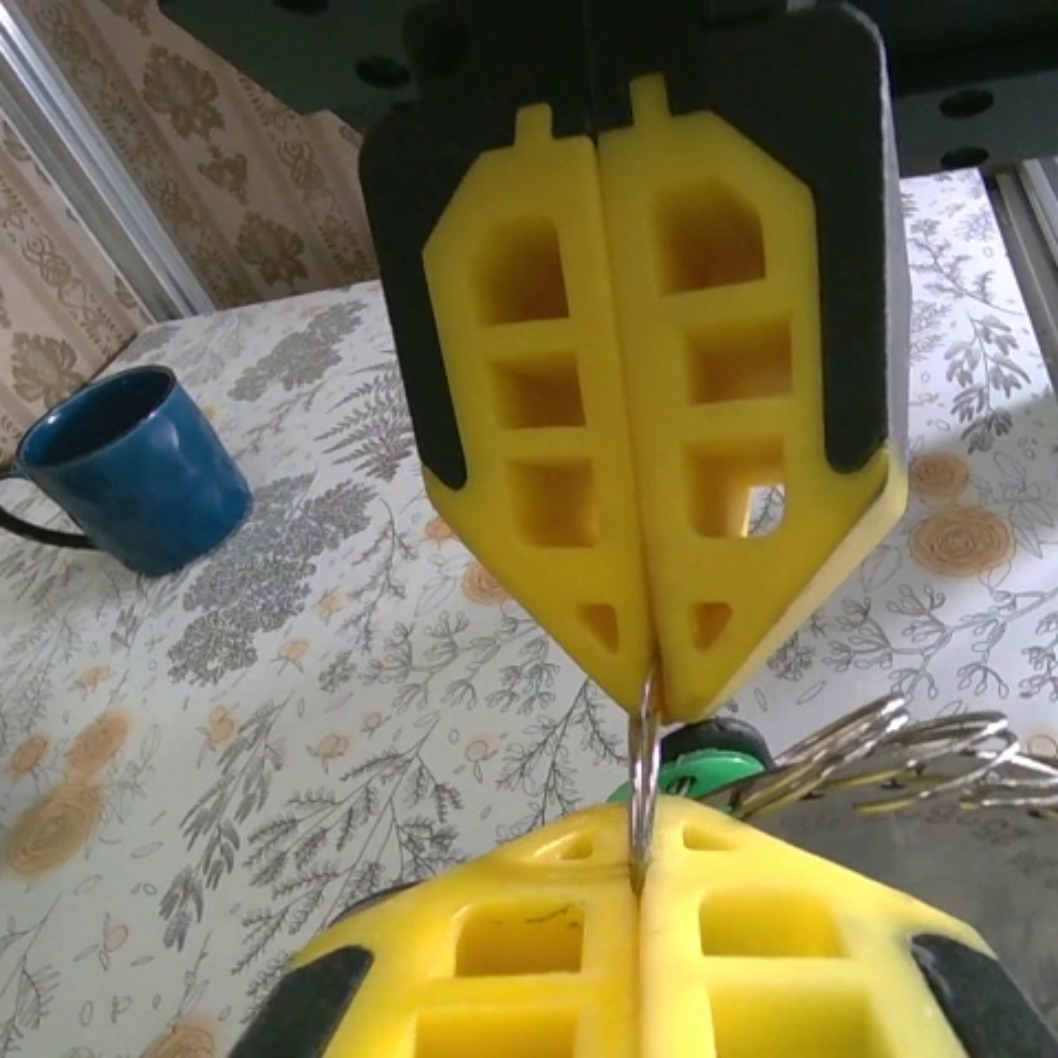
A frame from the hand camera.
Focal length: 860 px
If the photo were mistakenly rotated 180 degrees and then flipped top-to-bottom, which side of centre would the blue mug be on, left or right? right
If the blue mug were pushed directly away from the centre of the photo, which way would it move in the image, left or right? left
